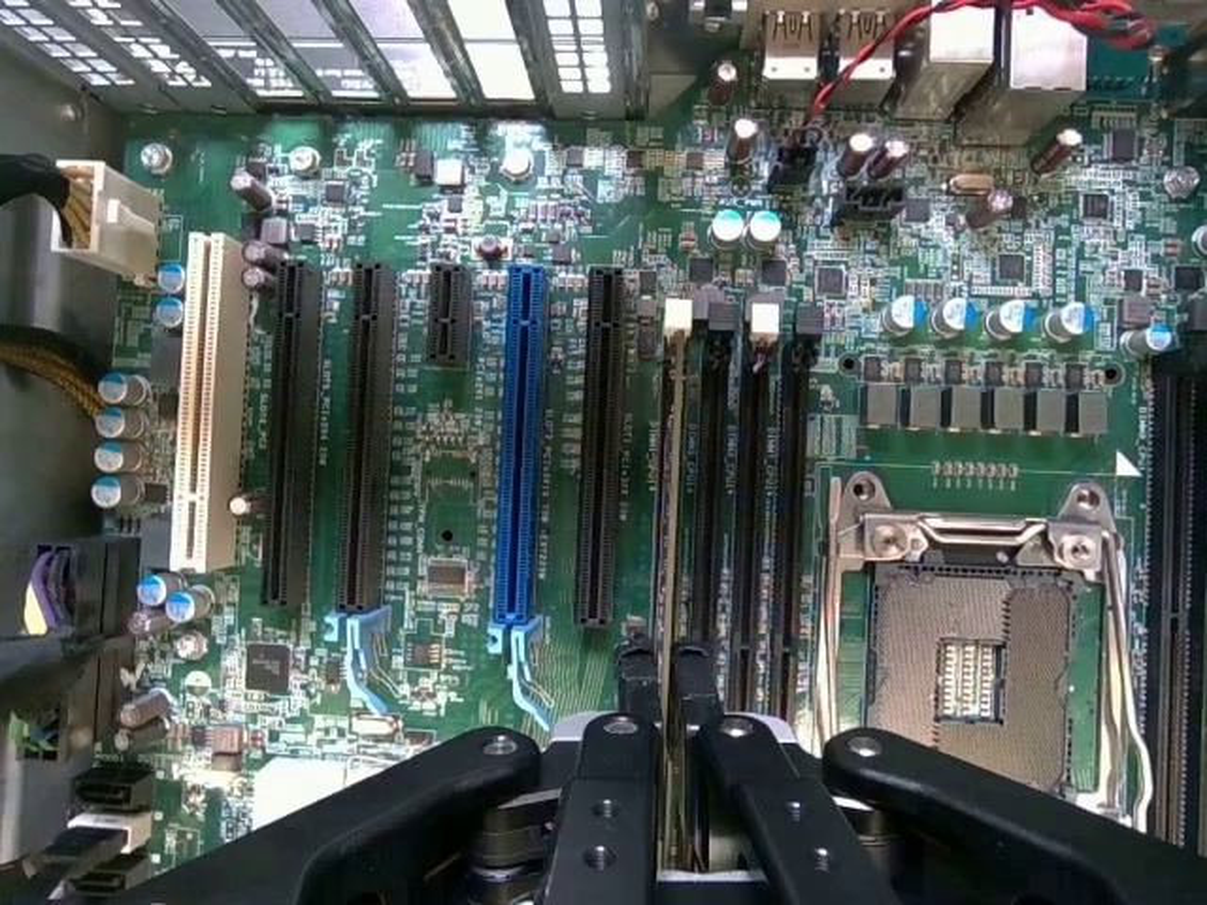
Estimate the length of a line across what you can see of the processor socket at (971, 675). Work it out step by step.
True size ≈ 4.8 cm
Opposite edges: (870, 669), (1064, 681)
Size in pixels = √((1064 - 870)² + (681 - 669)²) = 194 px
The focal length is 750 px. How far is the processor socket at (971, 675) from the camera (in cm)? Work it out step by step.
Depth = focal length × true size / size in pixels = 750 × 4.8 / 194 = 18.6 cm
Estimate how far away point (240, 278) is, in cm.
19.2
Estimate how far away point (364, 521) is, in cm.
19.1
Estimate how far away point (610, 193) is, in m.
0.196
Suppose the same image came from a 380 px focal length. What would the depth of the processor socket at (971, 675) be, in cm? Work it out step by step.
Depth = focal length × true size / size in pixels = 380 × 4.8 / 194 = 9.4 cm
